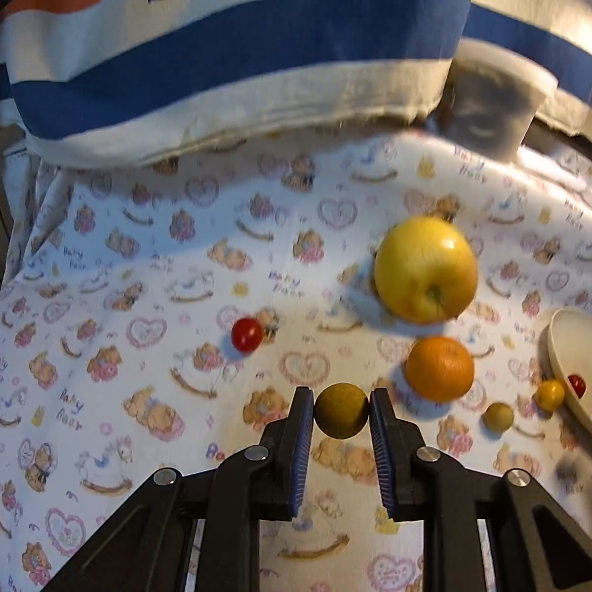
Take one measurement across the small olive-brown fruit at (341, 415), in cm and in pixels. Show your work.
Actual span ≈ 2.4 cm
Edges: (341, 382), (341, 440)
Span in pixels = 440 - 382 = 58 px
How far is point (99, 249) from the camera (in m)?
0.257
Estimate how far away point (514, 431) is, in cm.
20.4
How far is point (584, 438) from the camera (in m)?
0.204
